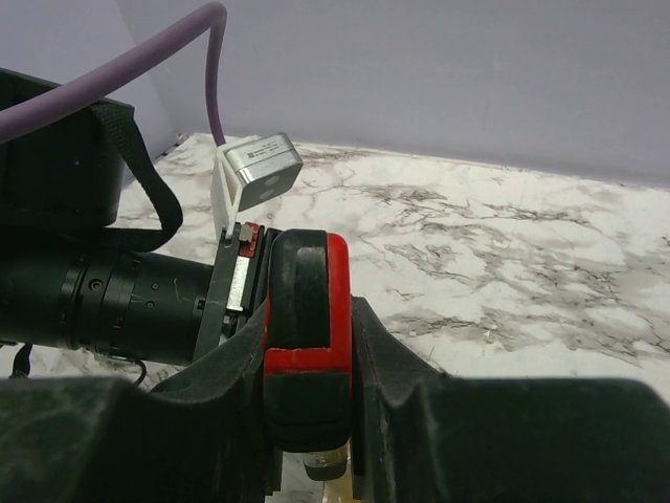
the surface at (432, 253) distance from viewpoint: 40.6 cm
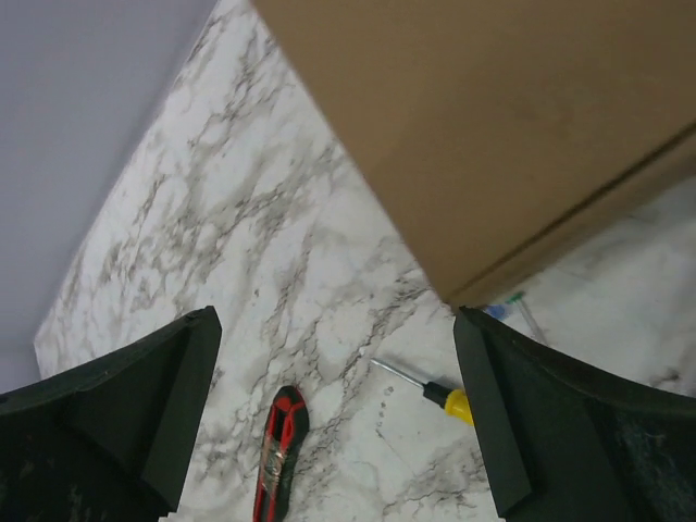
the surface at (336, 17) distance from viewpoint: 19.0 cm
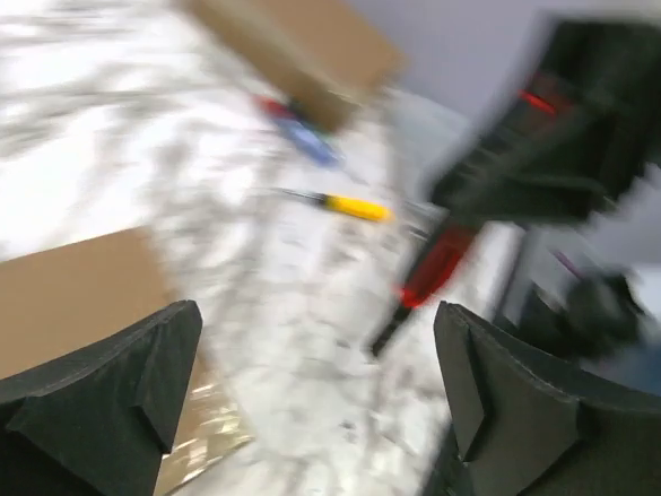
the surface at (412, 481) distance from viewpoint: 40.9 cm
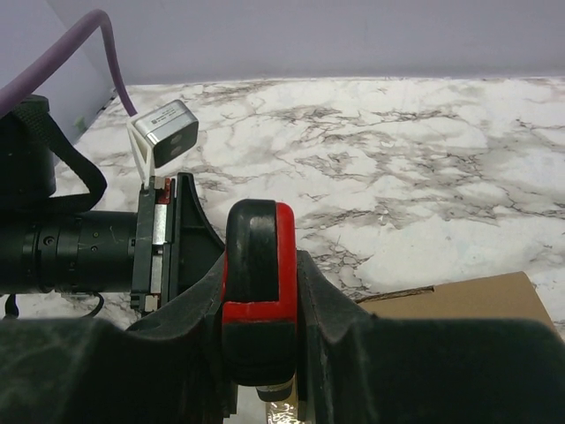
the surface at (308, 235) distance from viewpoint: 36.2 cm
